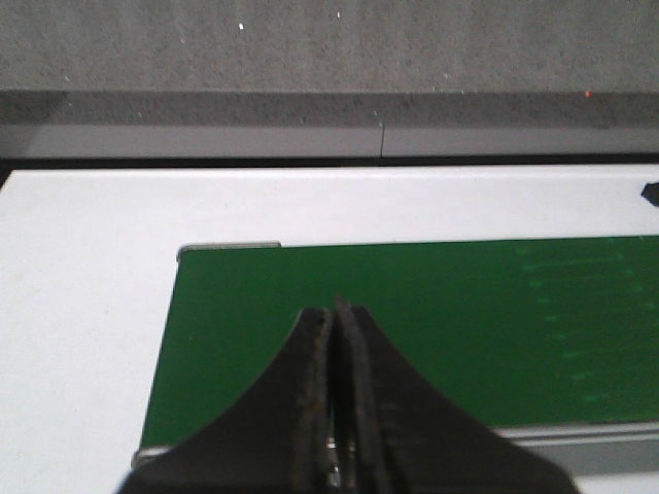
Depth-wise, the spot at (7, 223) exceeds the spot at (250, 433) by 44.3 centimeters.
In the depth comparison of the spot at (297, 333) and the spot at (33, 342), the closer one is the spot at (297, 333).
The real-world distance between the spot at (297, 333) and the spot at (33, 342) is approximately 39.1 centimeters.
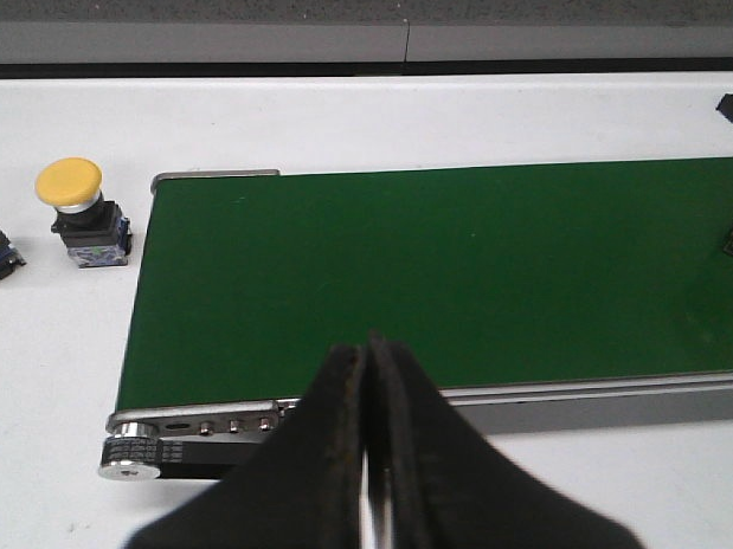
Depth-wise, the spot at (600, 198) exceeds the spot at (156, 322) by 5.9 centimeters.
In the depth comparison of the spot at (340, 114) and the spot at (380, 431), the closer one is the spot at (380, 431).
The real-world distance between the spot at (156, 322) and the spot at (595, 480) is approximately 25.9 centimeters.
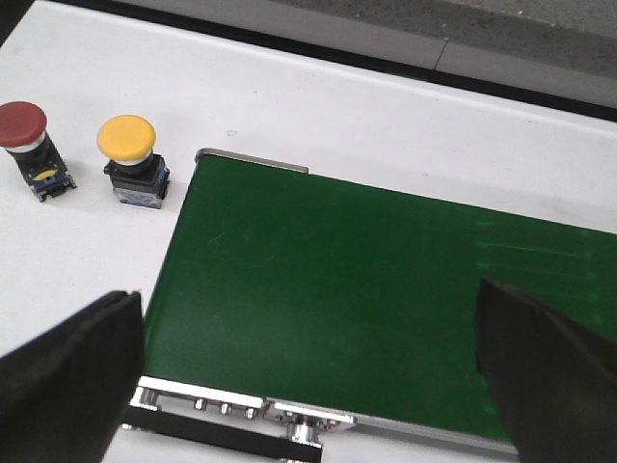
Depth-wise, the spot at (40, 37) exceeds the spot at (470, 413) by 18.8 centimeters.
In the depth comparison of the spot at (172, 412) and the spot at (45, 386), the closer one is the spot at (45, 386).
The real-world distance between the spot at (45, 386) and the spot at (456, 394) is approximately 25.3 centimeters.
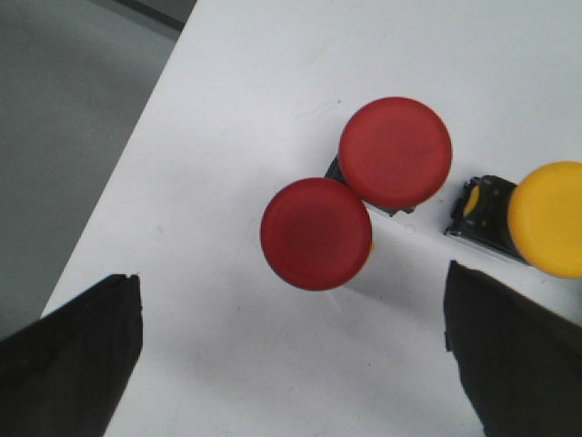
Depth-wise, the spot at (34, 80) exceeds the spot at (287, 389) by 86.7 centimeters.
In the depth comparison of the spot at (481, 172) and the spot at (465, 268), the closer one is the spot at (465, 268).
The real-world distance between the spot at (481, 172) and the spot at (465, 268) is approximately 13.5 centimeters.
